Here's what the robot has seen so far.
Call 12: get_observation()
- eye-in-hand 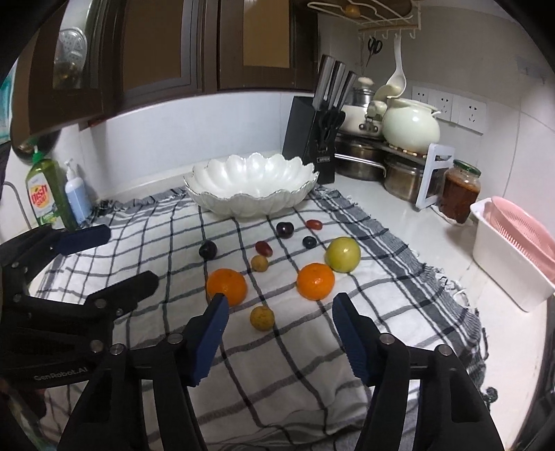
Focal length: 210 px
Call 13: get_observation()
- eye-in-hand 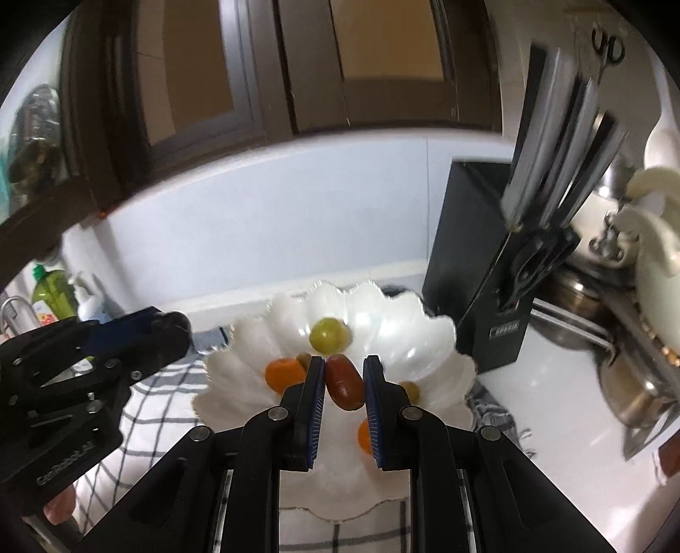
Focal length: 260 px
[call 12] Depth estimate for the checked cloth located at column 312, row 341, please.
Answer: 20.0 cm
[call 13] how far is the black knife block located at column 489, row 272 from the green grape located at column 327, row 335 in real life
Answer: 19.5 cm
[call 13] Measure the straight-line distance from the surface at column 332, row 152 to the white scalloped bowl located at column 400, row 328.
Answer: 23.5 cm
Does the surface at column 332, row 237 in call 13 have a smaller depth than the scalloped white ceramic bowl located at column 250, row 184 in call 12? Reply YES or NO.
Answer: YES
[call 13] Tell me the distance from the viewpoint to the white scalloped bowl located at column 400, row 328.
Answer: 31.5 cm
